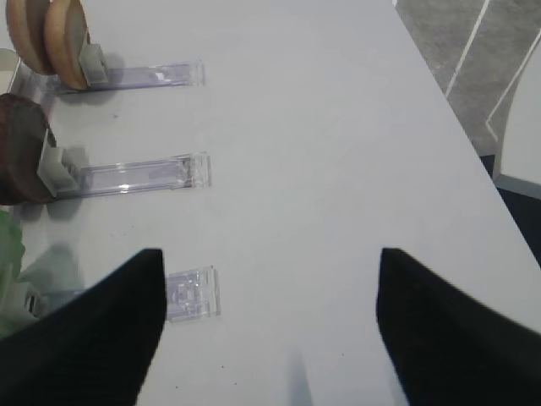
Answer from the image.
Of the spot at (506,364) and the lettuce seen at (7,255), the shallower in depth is the spot at (506,364).
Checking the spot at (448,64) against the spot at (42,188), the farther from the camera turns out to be the spot at (448,64).
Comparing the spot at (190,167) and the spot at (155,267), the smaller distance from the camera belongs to the spot at (155,267).
